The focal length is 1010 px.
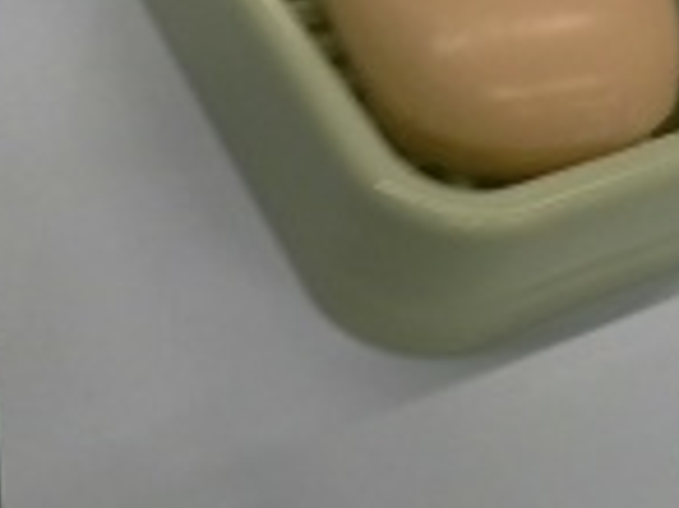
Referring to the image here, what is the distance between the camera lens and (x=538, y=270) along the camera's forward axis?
0.523 feet

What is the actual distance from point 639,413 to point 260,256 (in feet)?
0.22

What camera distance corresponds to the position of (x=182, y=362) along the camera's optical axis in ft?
0.53

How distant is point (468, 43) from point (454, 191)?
0.02 meters

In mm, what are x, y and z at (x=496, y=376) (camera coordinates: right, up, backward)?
(25, -20, -168)

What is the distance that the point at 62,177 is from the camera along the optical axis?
17.7 cm

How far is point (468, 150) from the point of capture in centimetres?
15.6

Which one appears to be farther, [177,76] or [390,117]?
[177,76]

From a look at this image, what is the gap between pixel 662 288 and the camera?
18.3cm

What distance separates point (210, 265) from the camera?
17.1cm

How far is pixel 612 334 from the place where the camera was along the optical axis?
17.6 centimetres

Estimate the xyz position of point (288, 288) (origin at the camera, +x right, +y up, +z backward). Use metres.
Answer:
(-0.009, -0.006, -0.171)

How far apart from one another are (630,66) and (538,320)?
44 millimetres

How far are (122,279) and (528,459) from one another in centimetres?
7.2

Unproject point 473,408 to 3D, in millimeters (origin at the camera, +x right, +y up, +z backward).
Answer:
(21, -25, -163)

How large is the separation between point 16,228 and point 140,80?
0.04 meters

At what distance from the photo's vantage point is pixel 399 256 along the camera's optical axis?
0.15 metres

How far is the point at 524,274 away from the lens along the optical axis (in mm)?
158

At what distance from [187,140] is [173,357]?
4.6cm

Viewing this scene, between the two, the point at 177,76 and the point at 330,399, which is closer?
the point at 330,399
